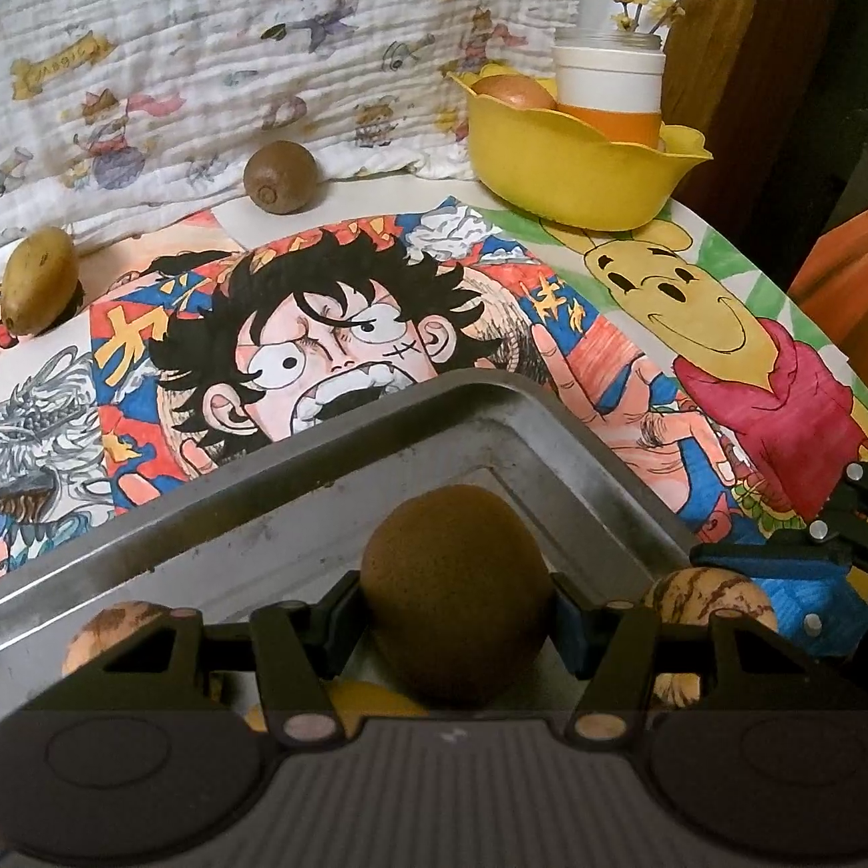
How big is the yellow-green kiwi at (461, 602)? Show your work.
Physical size ≈ 6.2 cm
Opposite edges: (397, 507), (514, 680)
Size in the image = sqrt((514 - 397)^2 + (680 - 507)^2) = 209 px
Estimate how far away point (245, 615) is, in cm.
15.9
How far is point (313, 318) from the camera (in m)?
0.247
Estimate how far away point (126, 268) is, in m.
0.261
